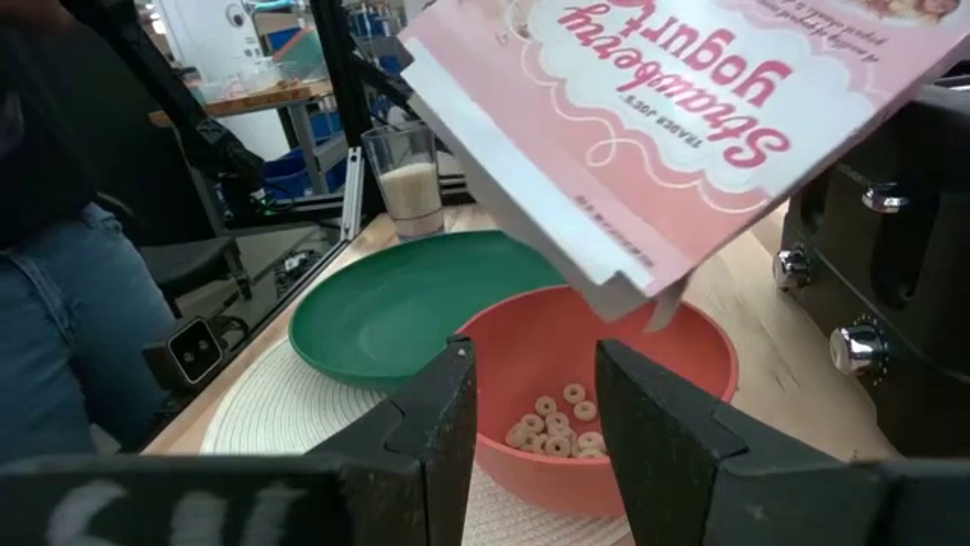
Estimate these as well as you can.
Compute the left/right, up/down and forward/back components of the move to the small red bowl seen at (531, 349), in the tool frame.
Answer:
1.8cm right, 10.1cm down, 18.7cm forward
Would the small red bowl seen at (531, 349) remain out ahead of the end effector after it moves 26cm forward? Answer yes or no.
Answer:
No
